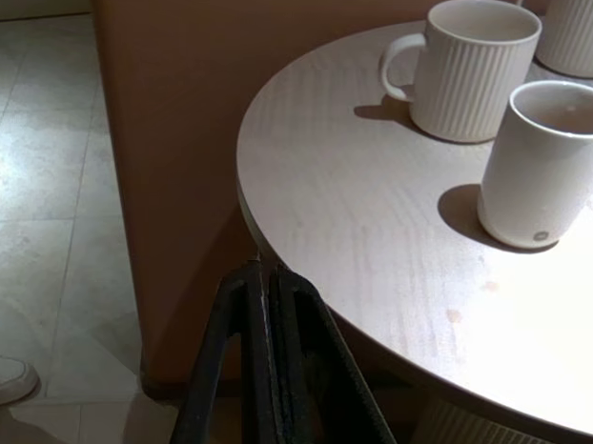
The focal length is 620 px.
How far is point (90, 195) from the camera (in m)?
1.722
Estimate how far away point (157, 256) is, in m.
1.026
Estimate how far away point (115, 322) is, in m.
1.403
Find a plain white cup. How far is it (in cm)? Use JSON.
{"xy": [534, 156], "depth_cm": 41.4}
